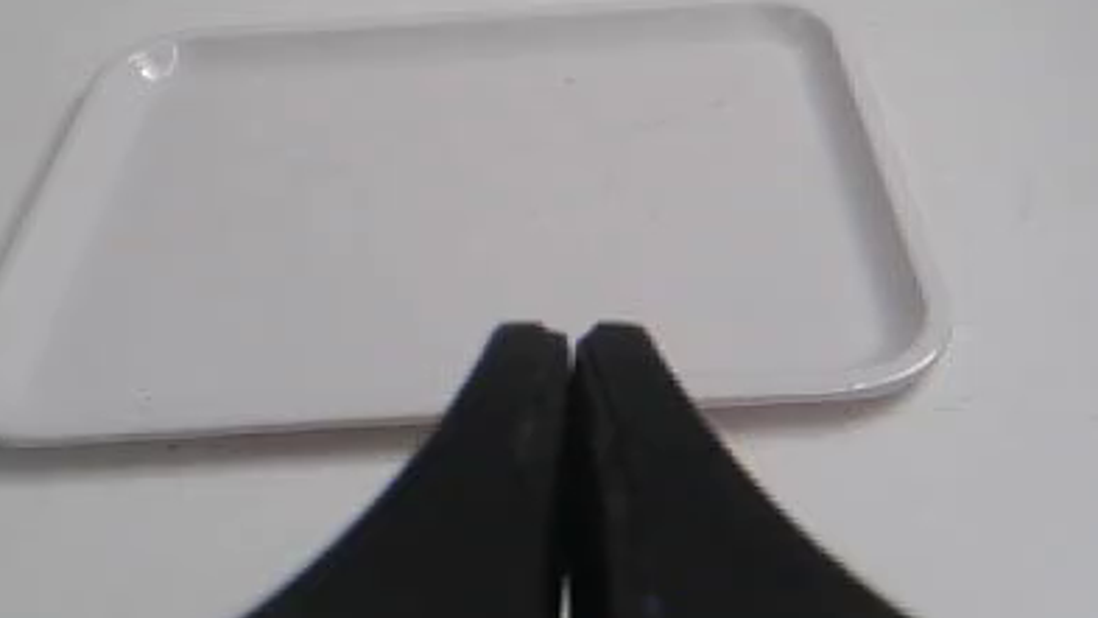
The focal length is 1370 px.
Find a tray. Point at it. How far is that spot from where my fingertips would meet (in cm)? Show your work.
Where the fingertips would meet: at (567, 497), depth ≈ 12.0 cm
Tray: at (473, 197), depth ≈ 43.5 cm
Forward = object depth - fingertip depth = 43.5 - 12.0 = 31.5 cm
Right of the fingertips ≈ -2.6 cm
Down from the fingertips ≈ -0.6 cm
Total distance = √(forward² + right² + down²) = √(31.5² + (-2.6)² + (-0.6)²) = 31.6 cm
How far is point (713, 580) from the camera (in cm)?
7.5
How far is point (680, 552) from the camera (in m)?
0.08
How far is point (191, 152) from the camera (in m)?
0.46
